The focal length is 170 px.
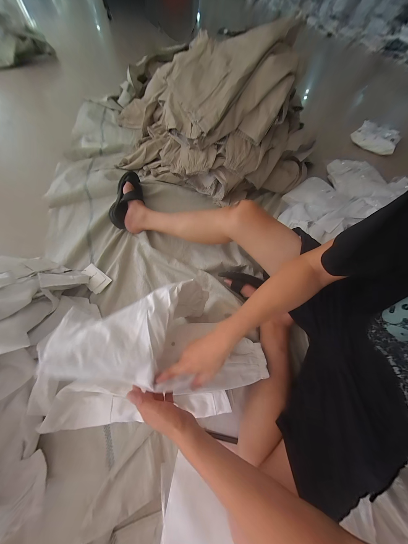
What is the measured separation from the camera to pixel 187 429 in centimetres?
32.8

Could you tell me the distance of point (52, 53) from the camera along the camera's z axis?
1538 millimetres

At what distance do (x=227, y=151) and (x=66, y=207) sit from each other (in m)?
0.783

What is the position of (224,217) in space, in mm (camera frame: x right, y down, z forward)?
(64, -170, 539)

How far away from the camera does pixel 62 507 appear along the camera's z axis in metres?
0.379

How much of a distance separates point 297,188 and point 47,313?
3.713ft

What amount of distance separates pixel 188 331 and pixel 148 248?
36.5 centimetres

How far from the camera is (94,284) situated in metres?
0.624

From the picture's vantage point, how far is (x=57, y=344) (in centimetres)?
36.9

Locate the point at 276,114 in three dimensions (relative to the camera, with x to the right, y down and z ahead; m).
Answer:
(0.268, -0.586, 0.647)

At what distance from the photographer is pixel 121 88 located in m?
1.043

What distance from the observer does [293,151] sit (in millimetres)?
844

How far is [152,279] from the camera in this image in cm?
66.6

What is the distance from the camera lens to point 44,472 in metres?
0.400

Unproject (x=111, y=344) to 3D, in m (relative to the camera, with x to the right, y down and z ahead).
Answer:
(-0.199, 0.156, 0.375)

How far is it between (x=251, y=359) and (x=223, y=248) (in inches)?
15.10

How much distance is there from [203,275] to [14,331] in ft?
1.684

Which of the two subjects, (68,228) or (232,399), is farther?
(68,228)

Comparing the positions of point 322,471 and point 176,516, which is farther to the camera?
point 176,516

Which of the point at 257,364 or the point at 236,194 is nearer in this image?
the point at 257,364

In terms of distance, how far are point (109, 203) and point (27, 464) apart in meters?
0.823

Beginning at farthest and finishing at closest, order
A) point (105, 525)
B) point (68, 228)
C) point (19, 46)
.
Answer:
point (19, 46), point (68, 228), point (105, 525)

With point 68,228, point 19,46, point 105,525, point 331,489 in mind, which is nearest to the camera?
point 331,489
